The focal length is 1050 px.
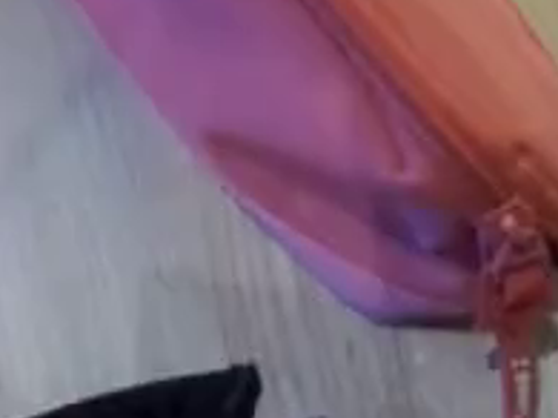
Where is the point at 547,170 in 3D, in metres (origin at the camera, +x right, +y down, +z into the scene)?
(0.051, -0.008, 0.198)

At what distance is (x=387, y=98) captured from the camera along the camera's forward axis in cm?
19.3

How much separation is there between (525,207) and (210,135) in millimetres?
75

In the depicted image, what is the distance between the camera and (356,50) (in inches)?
7.68

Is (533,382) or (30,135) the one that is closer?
(533,382)

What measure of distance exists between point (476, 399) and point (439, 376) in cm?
1.1

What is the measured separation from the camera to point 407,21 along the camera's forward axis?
7.67 inches

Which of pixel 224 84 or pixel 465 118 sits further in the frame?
pixel 224 84

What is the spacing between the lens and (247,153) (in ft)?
0.770

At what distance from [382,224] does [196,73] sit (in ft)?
0.167

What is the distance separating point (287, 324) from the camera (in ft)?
0.890

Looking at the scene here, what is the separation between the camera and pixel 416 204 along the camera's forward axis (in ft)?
0.660

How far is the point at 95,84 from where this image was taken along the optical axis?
11.77 inches

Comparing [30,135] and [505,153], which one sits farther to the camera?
[30,135]

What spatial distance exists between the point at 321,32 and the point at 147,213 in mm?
101

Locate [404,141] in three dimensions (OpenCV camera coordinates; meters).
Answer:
(0.023, -0.012, 0.193)

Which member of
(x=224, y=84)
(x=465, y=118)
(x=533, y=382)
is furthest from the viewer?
(x=533, y=382)

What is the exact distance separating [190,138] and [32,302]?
68mm

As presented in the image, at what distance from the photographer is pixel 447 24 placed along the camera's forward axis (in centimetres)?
19.8

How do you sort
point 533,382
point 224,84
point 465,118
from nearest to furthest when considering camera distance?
point 465,118
point 224,84
point 533,382

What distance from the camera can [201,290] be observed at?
278 millimetres

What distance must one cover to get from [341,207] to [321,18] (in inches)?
1.91

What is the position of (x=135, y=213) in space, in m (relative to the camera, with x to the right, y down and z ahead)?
(-0.036, 0.002, 0.287)
